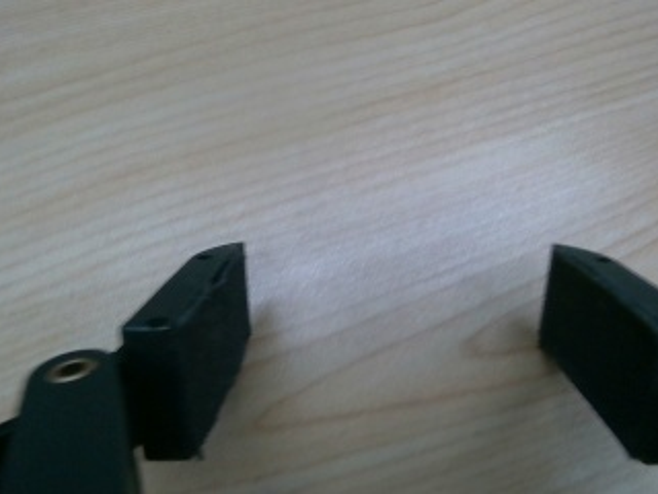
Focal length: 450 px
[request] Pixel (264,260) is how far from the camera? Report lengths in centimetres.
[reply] About 11.6 centimetres
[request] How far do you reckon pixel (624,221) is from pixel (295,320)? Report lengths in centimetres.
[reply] About 9.1 centimetres
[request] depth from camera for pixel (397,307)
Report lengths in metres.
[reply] About 0.108 metres
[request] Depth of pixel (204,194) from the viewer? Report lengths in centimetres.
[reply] About 12.6 centimetres
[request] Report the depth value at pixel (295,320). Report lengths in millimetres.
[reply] About 108 millimetres
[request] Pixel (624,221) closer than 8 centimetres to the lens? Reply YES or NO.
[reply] NO
